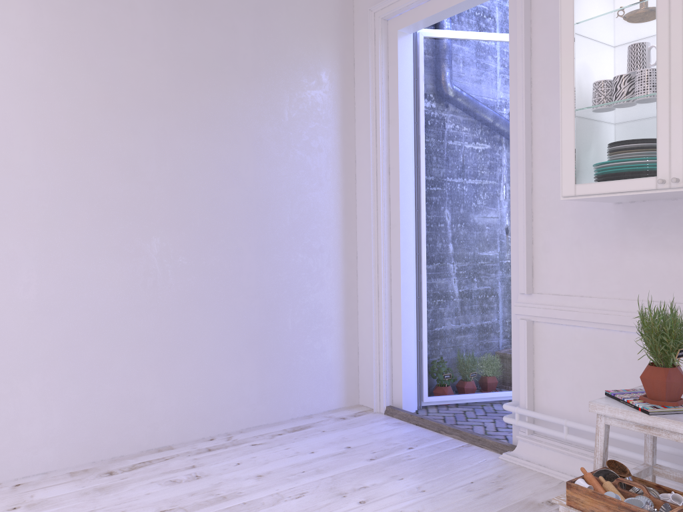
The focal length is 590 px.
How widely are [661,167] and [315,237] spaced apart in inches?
85.5

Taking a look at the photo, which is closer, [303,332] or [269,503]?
[269,503]

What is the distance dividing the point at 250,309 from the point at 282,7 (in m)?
1.83

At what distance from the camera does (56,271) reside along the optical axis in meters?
2.85

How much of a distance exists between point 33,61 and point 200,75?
32.9 inches

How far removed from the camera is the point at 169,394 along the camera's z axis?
319 centimetres

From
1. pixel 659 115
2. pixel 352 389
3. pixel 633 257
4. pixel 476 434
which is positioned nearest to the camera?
pixel 659 115

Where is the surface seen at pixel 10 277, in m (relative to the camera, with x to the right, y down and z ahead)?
(-1.53, 0.10, 2.74)

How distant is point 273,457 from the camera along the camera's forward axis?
3.00m

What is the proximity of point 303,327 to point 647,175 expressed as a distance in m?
2.24

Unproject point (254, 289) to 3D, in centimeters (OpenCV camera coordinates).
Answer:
(-51, 19, 349)

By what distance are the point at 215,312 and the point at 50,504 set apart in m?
1.24

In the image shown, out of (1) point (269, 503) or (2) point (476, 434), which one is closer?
(1) point (269, 503)

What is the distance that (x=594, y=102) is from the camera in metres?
2.15

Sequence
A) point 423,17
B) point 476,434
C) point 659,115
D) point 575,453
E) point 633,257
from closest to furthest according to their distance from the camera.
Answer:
1. point 659,115
2. point 633,257
3. point 575,453
4. point 476,434
5. point 423,17

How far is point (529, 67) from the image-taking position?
282cm

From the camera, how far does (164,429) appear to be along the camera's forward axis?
3177mm

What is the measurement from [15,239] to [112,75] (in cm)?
94

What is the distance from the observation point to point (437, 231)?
3.82 metres

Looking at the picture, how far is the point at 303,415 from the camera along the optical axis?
12.2 feet

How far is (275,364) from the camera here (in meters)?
3.58

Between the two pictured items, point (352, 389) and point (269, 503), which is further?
point (352, 389)

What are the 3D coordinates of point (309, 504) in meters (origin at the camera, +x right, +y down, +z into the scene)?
(-0.13, 1.03, 2.45)
